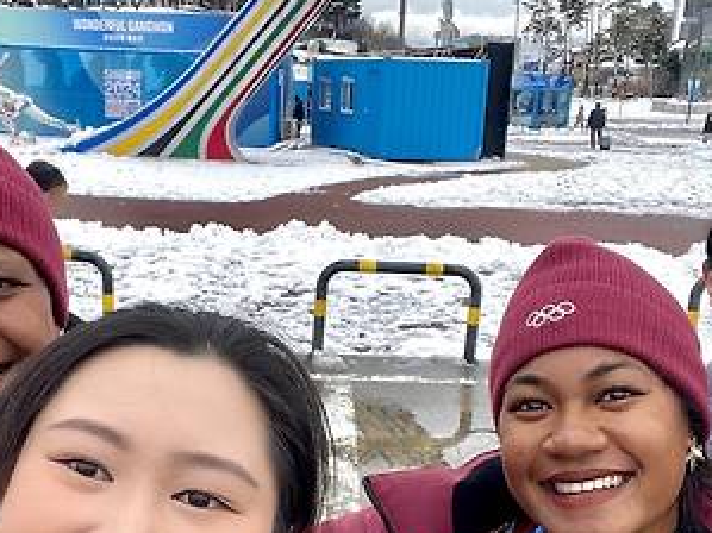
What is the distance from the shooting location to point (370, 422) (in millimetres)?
6465

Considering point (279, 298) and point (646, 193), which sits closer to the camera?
point (279, 298)

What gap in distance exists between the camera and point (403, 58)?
88.0 feet

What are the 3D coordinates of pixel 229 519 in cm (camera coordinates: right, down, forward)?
(-14, 28, 112)

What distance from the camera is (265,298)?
9.58 metres

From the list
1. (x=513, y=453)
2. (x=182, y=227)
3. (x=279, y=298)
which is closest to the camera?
(x=513, y=453)

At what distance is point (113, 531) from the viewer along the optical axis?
3.44 feet

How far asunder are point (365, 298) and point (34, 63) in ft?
59.2

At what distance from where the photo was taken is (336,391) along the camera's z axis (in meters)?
6.99

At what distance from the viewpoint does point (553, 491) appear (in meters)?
1.51

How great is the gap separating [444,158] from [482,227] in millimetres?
10599

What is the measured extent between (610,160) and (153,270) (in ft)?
65.5

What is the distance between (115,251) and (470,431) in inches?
228

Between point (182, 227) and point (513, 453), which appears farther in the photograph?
point (182, 227)

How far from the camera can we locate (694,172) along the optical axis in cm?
2525

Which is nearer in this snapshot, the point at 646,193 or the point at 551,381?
the point at 551,381

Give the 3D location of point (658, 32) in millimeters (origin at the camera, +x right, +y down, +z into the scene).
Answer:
(22300, -17133, 82231)

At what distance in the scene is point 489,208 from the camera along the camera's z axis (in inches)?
714

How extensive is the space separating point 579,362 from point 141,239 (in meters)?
10.6

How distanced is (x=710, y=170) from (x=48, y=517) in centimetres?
2648

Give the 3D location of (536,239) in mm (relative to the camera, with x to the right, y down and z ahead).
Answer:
(2463, -348, 14729)

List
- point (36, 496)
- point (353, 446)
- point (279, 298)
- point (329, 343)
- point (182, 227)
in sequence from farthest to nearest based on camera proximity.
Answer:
point (182, 227) → point (279, 298) → point (329, 343) → point (353, 446) → point (36, 496)

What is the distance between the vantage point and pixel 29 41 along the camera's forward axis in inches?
990
